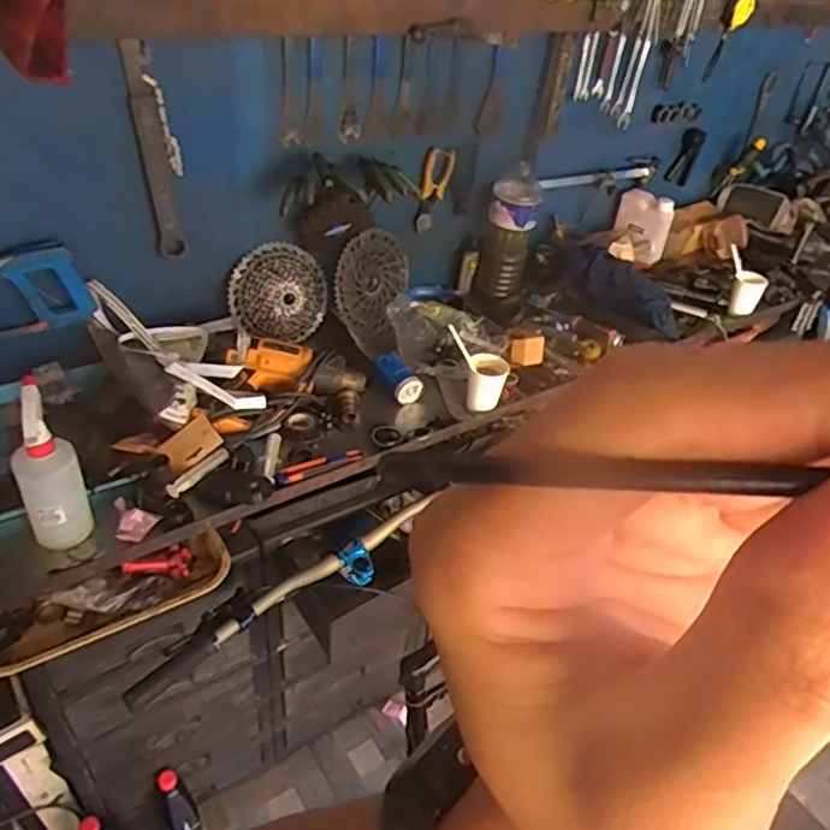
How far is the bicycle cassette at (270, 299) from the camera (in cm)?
129.7
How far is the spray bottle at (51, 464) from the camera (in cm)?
86.0
